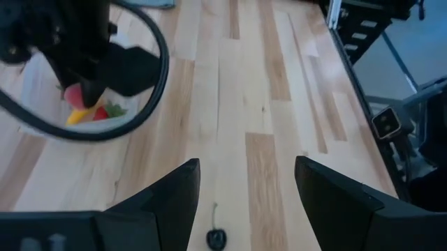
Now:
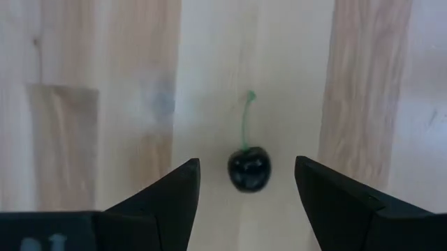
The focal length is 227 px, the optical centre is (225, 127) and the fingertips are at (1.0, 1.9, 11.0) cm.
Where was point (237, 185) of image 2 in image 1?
[210, 247]
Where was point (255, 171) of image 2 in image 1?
[219, 238]
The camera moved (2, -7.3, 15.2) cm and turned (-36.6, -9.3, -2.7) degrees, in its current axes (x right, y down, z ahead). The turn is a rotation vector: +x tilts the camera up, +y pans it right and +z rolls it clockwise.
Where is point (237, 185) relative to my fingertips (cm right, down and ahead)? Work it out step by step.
In image 1: (210, 247)
Lens distortion: small
Corrected for the turn = (210, 247) rotated by (36.6, 9.3, 2.7) degrees = (246, 92)
Disparity in y = 92 - 185 = -93 px
Pixels from centre = 92 - 127 = -35 px
Depth = (focal length * move down - pixels from centre * move ahead) / disparity = (227 * (-7.3) - (-35) * 15.2) / (-93) = (-1657.1 - (-532)) / (-93) = -1125.1 / (-93) = 12.1 cm
Right of the camera = (x - centre x) * depth / focal length = (237 - 225) * 12.1 / 227 = 0.6 cm
Down from the camera = (y - centre y) * depth / focal length = (185 - 127) * 12.1 / 227 = 3.1 cm
Offset = (right, down, depth) - fingertips = (0.6, 3.1, 12.1) - (1.0, 1.9, 11.0) = (-0.4, 1.2, 1.1) cm
Would the fingertips close on that exact spot? maybe
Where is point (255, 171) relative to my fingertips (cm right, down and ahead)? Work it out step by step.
In image 1: (219, 238)
Lens distortion: small
Corrected for the turn = (219, 238) rotated by (36.6, 9.3, 2.7) degrees = (255, 85)
Disparity in y = 85 - 171 = -86 px
Pixels from centre = 85 - 127 = -42 px
Depth = (focal length * move down - pixels from centre * move ahead) / disparity = (227 * (-7.3) - (-42) * 15.2) / (-86) = (-1657.1 - (-638.4)) / (-86) = -1018.7 / (-86) = 11.8 cm
Right of the camera = (x - centre x) * depth / focal length = (255 - 225) * 11.8 / 227 = 1.6 cm
Down from the camera = (y - centre y) * depth / focal length = (171 - 127) * 11.8 / 227 = 2.3 cm
Offset = (right, down, depth) - fingertips = (1.6, 2.3, 11.8) - (1.0, 1.9, 11.0) = (0.6, 0.4, 0.8) cm
Would the fingertips close on that exact spot? maybe
